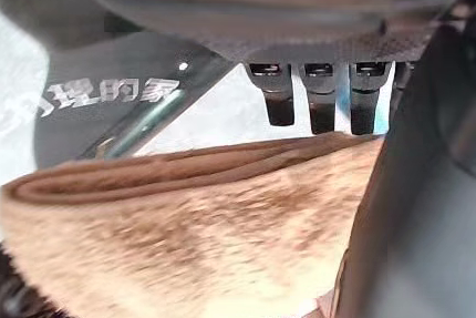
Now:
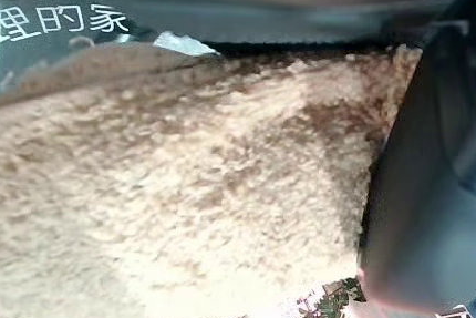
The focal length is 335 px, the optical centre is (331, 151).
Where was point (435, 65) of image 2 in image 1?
on the gripper
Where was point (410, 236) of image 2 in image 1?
on the gripper
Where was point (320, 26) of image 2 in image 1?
on the gripper
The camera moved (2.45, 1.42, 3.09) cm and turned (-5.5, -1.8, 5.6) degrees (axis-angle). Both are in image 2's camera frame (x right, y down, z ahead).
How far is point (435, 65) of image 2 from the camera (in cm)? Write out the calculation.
Match in image 1: it moves with the camera, so can't triangulate
Depth by eye: about 5.6 cm
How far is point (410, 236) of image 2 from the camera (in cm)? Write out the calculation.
Match in image 1: it moves with the camera, so can't triangulate
Depth by eye: about 7.2 cm
